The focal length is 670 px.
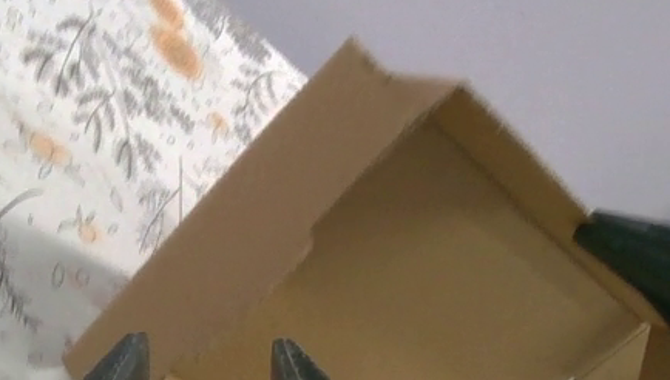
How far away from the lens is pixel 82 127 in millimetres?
292

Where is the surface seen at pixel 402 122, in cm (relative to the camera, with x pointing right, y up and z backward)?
(1.4, 1.5, -15.9)

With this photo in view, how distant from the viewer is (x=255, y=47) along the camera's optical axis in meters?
0.51

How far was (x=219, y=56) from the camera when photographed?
0.45 m

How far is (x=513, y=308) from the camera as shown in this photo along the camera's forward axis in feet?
0.87

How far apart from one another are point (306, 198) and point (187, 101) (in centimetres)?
24.6

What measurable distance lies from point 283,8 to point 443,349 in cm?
39.4

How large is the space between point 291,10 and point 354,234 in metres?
0.41

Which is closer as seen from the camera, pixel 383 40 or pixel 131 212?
pixel 131 212

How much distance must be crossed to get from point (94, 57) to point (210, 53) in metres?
0.12

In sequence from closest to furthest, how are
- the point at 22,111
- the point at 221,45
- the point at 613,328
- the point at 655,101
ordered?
1. the point at 22,111
2. the point at 613,328
3. the point at 221,45
4. the point at 655,101

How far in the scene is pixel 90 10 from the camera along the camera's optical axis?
0.35m

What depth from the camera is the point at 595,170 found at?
76.7cm

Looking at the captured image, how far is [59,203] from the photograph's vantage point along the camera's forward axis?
0.25m

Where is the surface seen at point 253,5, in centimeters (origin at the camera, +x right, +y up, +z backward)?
(-7.1, 15.5, -57.7)

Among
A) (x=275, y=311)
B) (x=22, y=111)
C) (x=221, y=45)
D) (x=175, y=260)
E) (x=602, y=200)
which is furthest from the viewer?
(x=602, y=200)

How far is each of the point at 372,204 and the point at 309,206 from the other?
65mm

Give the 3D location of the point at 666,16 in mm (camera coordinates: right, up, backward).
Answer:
(284, 149, -655)

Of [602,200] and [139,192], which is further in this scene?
[602,200]

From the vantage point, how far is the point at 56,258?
23.5 centimetres

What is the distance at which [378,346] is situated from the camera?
25.8 centimetres

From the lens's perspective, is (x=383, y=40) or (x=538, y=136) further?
(x=538, y=136)

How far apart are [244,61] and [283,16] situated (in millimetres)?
125
